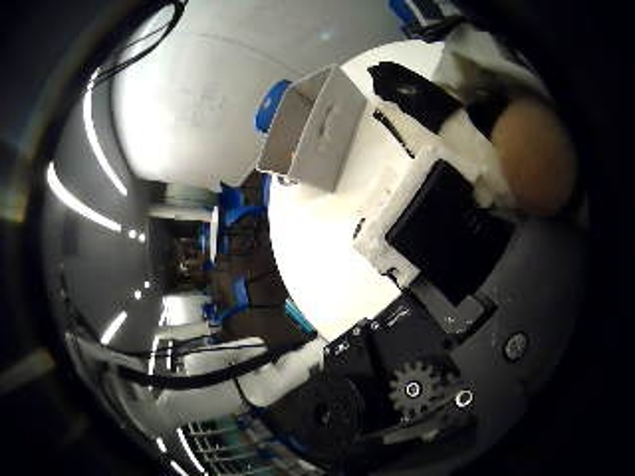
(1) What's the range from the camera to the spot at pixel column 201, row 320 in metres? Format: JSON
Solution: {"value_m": 4.65}
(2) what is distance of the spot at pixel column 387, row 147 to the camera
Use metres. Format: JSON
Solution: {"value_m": 0.31}
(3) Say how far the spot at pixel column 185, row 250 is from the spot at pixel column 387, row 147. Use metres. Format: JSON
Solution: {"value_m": 7.08}
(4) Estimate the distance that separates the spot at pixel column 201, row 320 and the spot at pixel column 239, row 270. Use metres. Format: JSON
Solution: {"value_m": 4.12}
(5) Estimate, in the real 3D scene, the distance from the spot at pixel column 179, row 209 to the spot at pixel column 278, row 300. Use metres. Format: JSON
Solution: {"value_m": 5.27}
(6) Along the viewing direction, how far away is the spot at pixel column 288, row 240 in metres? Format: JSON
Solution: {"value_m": 0.57}
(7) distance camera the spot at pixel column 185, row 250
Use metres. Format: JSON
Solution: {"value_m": 4.81}
